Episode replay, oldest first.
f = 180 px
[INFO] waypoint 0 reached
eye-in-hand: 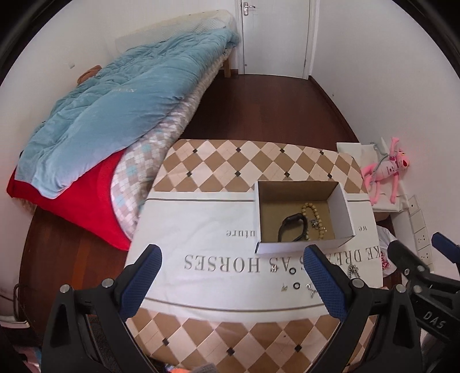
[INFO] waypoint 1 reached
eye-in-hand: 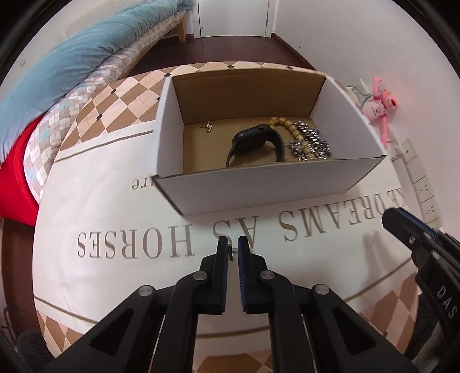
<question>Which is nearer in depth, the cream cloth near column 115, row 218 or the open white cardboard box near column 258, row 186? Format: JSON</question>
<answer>{"answer": "open white cardboard box"}</answer>
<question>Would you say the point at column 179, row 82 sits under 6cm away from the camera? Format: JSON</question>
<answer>{"answer": false}</answer>
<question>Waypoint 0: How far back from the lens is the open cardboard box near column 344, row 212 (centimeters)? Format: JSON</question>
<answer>{"answer_cm": 29.7}</answer>
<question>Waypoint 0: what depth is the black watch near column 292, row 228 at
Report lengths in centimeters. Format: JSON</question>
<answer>{"answer_cm": 34.6}</answer>
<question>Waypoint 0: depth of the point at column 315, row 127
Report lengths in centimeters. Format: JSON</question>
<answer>{"answer_cm": 126.9}</answer>
